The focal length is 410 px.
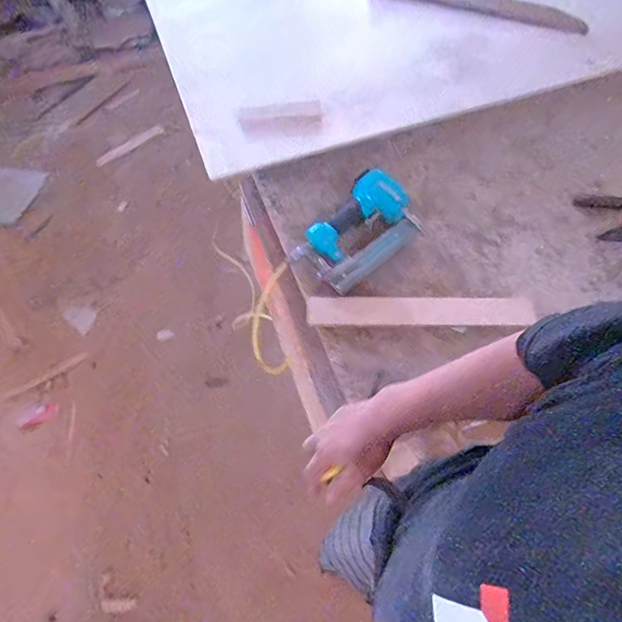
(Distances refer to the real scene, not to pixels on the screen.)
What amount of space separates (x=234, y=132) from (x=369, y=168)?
297 millimetres

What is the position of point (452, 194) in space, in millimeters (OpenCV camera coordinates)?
(238, -195, 697)

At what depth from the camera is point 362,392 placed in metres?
0.649

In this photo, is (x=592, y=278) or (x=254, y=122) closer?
(x=592, y=278)

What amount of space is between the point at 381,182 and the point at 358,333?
280mm

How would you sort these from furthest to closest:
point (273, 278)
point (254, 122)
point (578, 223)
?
1. point (254, 122)
2. point (273, 278)
3. point (578, 223)

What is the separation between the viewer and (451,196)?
70.0cm

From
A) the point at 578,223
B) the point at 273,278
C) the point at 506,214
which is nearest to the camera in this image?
the point at 578,223

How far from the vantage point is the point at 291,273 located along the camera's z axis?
0.736 meters

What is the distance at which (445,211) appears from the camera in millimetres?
740

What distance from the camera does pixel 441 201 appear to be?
72.5 centimetres

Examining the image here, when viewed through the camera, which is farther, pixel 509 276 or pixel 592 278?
pixel 509 276

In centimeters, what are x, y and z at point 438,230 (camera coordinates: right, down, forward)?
(22.8, -14.4, 74.3)

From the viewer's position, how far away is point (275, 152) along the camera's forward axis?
87.7cm

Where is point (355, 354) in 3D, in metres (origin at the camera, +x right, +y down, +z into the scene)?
(0.072, 0.071, 0.676)

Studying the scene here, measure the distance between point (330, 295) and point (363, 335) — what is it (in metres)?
0.095

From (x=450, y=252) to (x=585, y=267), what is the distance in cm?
21.4

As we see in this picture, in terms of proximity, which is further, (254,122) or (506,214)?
(254,122)

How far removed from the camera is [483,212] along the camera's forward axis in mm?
692

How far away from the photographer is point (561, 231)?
23.54 inches

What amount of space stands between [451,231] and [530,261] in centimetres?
14.0

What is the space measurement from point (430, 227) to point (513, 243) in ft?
0.468

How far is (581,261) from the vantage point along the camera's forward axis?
61.4 cm
